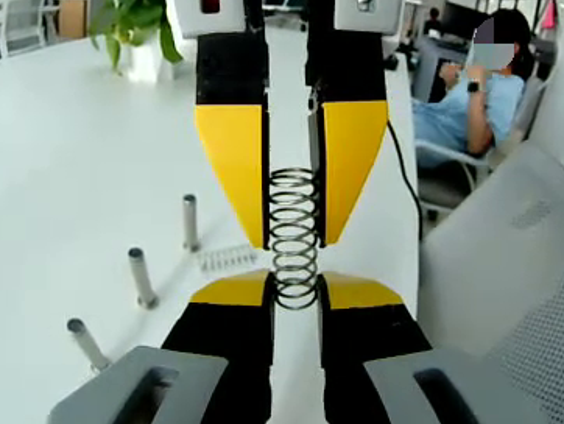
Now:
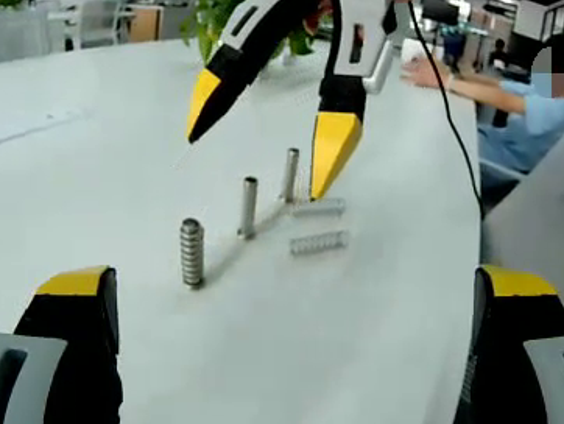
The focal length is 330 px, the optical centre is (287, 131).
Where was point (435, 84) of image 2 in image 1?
hidden
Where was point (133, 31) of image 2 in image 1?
[61, 25]
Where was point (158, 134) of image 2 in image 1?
[59, 167]
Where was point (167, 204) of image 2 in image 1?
[67, 264]
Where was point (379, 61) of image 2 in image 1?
moved
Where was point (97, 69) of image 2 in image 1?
[9, 84]
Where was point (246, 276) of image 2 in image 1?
hidden
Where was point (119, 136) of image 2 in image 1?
[21, 174]
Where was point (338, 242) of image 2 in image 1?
hidden
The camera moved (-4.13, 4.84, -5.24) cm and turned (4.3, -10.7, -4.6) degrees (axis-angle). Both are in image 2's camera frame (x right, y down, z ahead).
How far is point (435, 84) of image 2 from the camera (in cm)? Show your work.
Match in image 1: hidden, so can't triangulate
Estimated depth ≈ 111.1 cm
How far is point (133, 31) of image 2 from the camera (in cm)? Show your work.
Match in image 1: (61, 25)
Lens distortion: too large to triangulate
Estimated depth ≈ 434.1 cm
